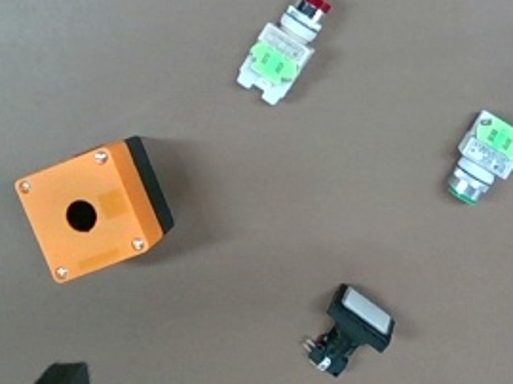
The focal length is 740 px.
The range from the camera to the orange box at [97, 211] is 49.5 centimeters.
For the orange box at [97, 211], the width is 8.8 centimeters.
